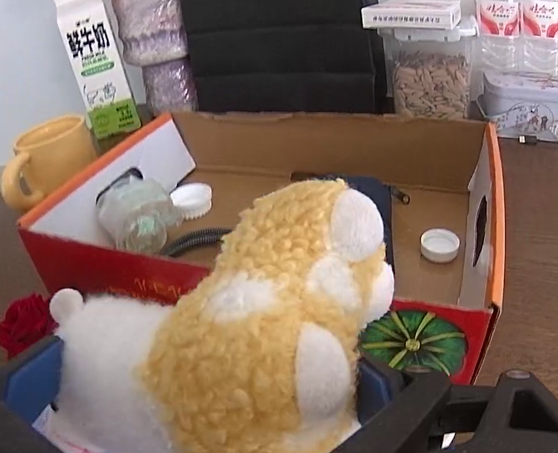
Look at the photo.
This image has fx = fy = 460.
A string stretched from pixel x=132, y=138 to pixel x=344, y=116 would measure 20.4 centimeters.
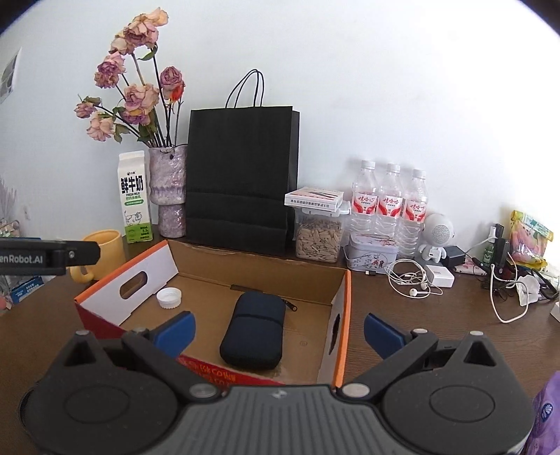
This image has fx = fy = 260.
A string stretched from pixel x=391, y=138 to pixel x=58, y=277 would measure 83.3 centimeters.
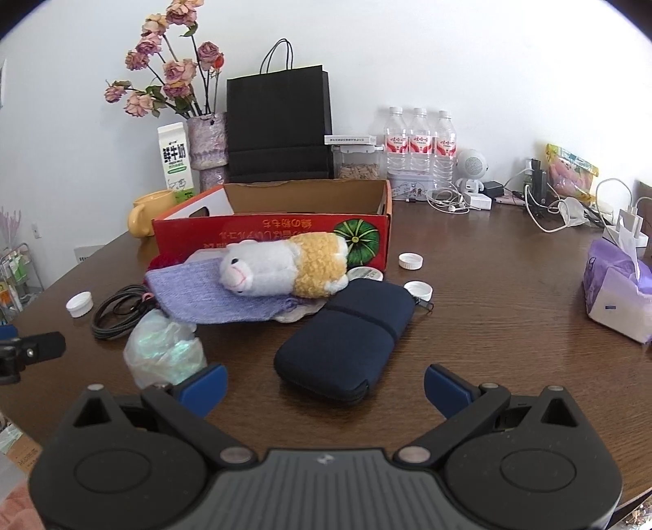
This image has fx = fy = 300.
A string stretched from pixel x=569, y=379 to pixel x=384, y=71 would measure 77.5 centimeters.
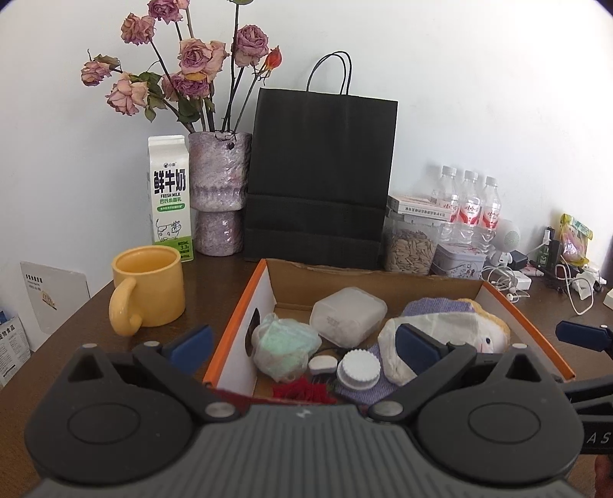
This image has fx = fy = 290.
A string stretched from pixel x=492, y=220 to pixel x=337, y=430 would measure 68.8 centimeters.
